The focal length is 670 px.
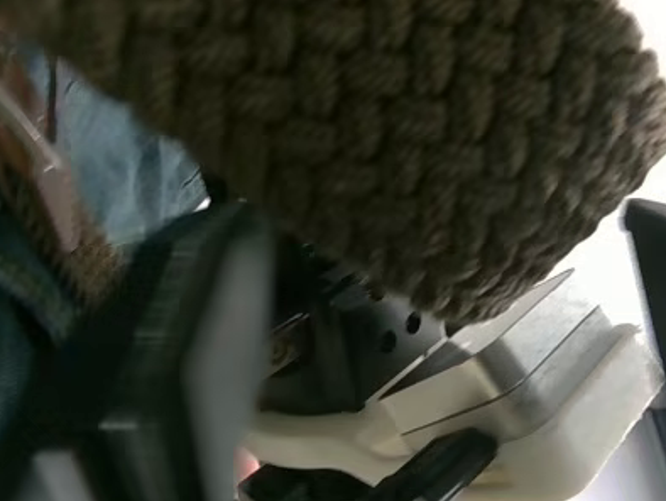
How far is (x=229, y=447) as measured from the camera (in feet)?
0.249

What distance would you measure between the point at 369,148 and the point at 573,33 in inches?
1.12

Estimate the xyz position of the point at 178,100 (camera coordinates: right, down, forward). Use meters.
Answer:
(-0.018, -0.017, 0.078)

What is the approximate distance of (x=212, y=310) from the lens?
6.9cm

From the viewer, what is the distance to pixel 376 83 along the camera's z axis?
0.254 feet

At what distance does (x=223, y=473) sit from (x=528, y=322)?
0.075 m

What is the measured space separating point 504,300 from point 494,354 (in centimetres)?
3.3

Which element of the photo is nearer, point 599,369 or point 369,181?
point 369,181

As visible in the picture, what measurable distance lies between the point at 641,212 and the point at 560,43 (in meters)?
0.025

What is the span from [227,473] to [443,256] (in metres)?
0.037

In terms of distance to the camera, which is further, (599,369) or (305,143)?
(599,369)

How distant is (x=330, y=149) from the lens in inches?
3.19

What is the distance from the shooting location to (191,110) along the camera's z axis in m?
0.079

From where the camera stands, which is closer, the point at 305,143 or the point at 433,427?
the point at 305,143

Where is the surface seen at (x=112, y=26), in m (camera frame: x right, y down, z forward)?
(-0.024, -0.024, 0.073)

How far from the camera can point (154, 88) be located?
0.251 feet

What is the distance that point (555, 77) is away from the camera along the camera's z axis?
7.8 cm

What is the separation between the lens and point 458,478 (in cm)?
11.9

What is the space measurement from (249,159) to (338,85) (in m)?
0.014

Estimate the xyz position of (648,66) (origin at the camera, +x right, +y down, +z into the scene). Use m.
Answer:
(0.041, -0.024, 0.081)

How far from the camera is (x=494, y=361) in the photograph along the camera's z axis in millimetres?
124
